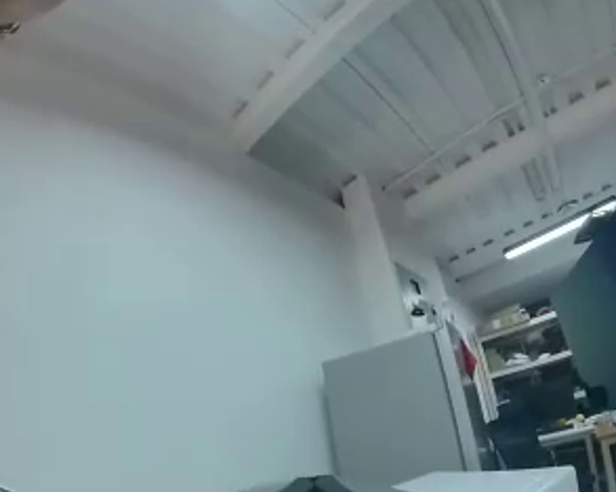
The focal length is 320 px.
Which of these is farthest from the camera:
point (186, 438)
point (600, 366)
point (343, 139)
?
point (343, 139)

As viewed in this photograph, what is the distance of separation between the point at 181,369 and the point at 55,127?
1100 millimetres

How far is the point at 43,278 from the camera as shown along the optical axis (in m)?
0.828

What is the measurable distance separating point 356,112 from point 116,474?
2.164 metres

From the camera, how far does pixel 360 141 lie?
2215mm

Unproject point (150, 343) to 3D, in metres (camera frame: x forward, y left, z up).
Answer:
(0.959, 0.528, -0.304)

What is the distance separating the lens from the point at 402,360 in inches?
43.18

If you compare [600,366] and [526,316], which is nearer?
[600,366]

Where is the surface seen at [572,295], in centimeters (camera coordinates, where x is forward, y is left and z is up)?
(130.6, -133.6, -18.3)

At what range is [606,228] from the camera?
956mm

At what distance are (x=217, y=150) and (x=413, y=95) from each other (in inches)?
48.25

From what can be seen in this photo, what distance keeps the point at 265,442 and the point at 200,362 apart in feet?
1.275

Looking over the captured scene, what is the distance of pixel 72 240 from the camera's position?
958 millimetres

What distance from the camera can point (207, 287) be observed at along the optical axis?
1234 millimetres

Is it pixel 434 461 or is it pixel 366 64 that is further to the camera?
pixel 366 64

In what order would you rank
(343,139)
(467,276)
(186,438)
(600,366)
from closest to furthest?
(186,438), (600,366), (343,139), (467,276)

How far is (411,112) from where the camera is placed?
2.045m

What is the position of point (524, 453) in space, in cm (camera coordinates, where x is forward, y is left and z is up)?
(181.4, -172.2, -153.7)

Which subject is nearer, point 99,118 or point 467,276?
point 99,118

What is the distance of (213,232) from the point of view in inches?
55.57

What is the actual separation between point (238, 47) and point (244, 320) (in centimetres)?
138.8

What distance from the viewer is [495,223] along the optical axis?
3250 mm

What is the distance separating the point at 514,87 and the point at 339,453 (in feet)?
7.912
